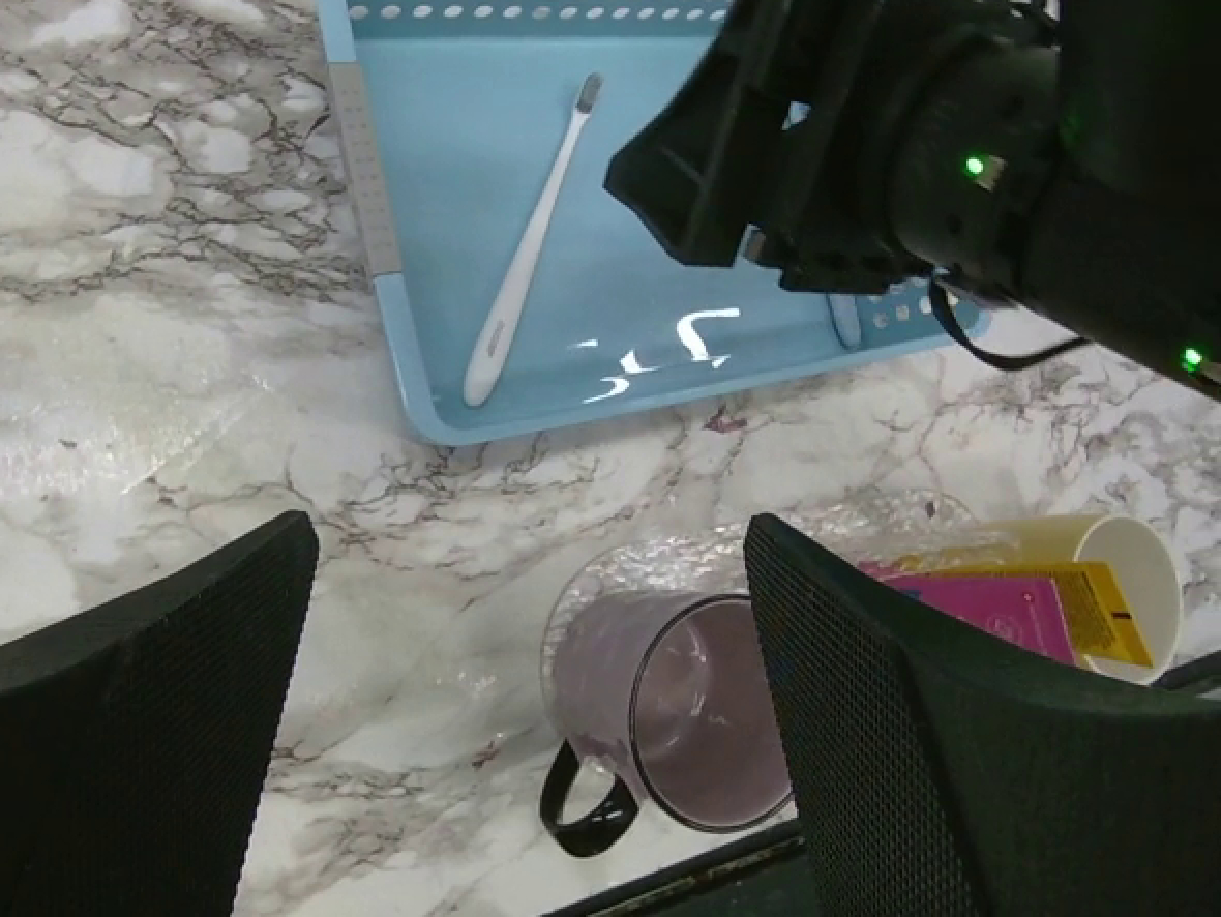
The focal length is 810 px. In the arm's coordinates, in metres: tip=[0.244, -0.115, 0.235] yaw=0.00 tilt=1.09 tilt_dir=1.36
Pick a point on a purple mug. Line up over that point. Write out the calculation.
Purple mug: pixel (657, 694)
Spot straight below the gripper: (359, 555)
Error right in the picture ~ 0.140 m
Error up in the picture ~ -0.065 m
Picture right, in the arm's axes = (cos(yaw), sin(yaw)) = (cos(0.00), sin(0.00)) = (1.000, 0.000)
Picture up, in the arm's axes = (-sin(yaw), cos(yaw)) = (0.000, 1.000)
Move = error right * picture right + error up * picture up = 0.140 * (1.000, 0.000) + (-0.065) * (0.000, 1.000) = (0.140, -0.065) m
Target = tip + move = (0.244, -0.115) + (0.140, -0.065) = (0.384, -0.180) m
Length of the move = sqrt(0.140**2 + (-0.065)**2) = 0.154 m
Lined up before moving (within 0.02 m)? 0.154 >= 0.02, so no
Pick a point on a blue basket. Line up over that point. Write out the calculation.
Blue basket: pixel (464, 36)
Spot straight below the gripper: (359, 555)
Error right in the picture ~ 0.037 m
Error up in the picture ~ 0.253 m
Picture right, in the arm's axes = (cos(yaw), sin(yaw)) = (cos(0.00), sin(0.00)) = (1.000, 0.000)
Picture up, in the arm's axes = (-sin(yaw), cos(yaw)) = (0.000, 1.000)
Move = error right * picture right + error up * picture up = 0.037 * (1.000, 0.000) + 0.253 * (0.000, 1.000) = (0.037, 0.253) m
Target = tip + move = (0.244, -0.115) + (0.037, 0.253) = (0.281, 0.138) m
Length of the move = sqrt(0.037**2 + 0.253**2) = 0.256 m
Lined up before moving (within 0.02 m)? 0.256 >= 0.02, so no
